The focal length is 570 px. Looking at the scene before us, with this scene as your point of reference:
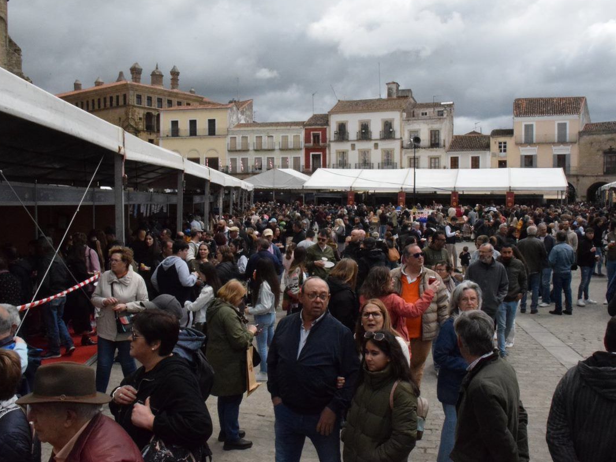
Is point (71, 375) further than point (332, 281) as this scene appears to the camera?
No

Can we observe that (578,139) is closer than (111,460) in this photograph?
No

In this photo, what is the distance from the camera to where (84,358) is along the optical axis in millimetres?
6725

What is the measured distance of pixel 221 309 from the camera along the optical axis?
4.31 m

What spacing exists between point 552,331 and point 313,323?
6240 mm

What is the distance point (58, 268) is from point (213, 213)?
11.6 meters

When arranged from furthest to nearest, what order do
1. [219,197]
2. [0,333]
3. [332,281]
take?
[219,197], [332,281], [0,333]

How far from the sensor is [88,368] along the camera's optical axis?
2150mm

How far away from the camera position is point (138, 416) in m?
2.35

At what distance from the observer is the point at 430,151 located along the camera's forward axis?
51.5m

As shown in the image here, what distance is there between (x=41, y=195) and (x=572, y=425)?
6255mm

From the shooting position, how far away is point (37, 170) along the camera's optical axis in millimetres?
9275

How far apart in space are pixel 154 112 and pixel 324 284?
204 feet

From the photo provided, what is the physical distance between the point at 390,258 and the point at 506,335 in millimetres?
1792

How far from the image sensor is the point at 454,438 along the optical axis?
3.76m

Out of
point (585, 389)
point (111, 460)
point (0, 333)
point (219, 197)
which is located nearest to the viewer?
point (111, 460)

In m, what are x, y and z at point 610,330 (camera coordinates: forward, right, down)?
(2.57, 1.38, 0.45)

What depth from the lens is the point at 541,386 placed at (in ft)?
19.4

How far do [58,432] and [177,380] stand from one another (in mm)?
510

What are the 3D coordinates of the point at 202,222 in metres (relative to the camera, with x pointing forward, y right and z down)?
(16.66, -3.06, -0.26)

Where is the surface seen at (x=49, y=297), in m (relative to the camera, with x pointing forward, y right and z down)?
(6.48, -2.90, 0.74)

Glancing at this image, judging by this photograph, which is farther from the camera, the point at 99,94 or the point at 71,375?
the point at 99,94

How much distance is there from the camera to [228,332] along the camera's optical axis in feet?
13.9
